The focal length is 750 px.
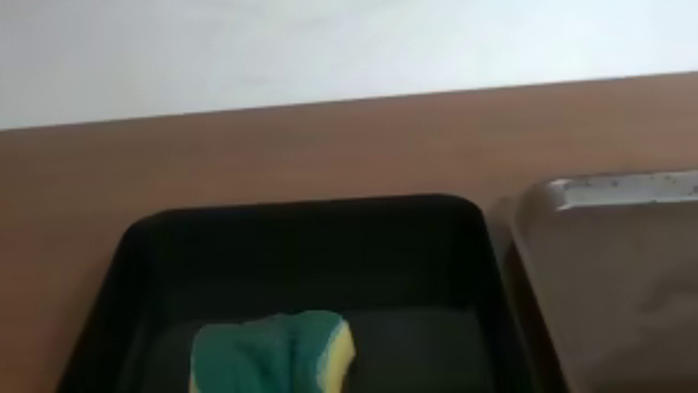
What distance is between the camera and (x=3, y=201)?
0.521 m

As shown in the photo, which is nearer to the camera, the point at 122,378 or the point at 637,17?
the point at 122,378

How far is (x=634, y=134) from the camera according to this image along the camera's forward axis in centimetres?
54.2

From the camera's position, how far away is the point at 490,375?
0.339 meters

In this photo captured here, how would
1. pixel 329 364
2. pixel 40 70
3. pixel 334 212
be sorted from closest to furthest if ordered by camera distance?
pixel 329 364 < pixel 334 212 < pixel 40 70

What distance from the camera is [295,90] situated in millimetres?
627

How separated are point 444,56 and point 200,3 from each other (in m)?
0.201

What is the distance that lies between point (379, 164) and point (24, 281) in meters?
0.245

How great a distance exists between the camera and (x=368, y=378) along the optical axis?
13.47 inches

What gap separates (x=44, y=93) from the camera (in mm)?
617

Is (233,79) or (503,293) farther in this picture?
(233,79)

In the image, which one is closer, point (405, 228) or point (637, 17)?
point (405, 228)

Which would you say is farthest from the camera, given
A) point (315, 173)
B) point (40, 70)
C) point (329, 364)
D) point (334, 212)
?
point (40, 70)

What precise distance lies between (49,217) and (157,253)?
14.3 centimetres

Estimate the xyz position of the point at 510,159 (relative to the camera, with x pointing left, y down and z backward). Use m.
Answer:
(-0.112, -0.025, -0.520)

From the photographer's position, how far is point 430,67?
623 millimetres

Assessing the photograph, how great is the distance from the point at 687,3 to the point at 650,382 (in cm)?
39.3

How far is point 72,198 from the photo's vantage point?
20.36 inches

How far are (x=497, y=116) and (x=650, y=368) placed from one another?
28.7cm

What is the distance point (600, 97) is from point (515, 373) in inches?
14.06

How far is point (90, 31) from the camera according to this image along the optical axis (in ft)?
1.947

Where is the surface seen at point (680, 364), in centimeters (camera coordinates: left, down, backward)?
(-14.9, 7.6, -33.7)

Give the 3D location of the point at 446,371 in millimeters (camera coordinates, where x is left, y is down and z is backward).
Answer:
(-45, 80, -344)
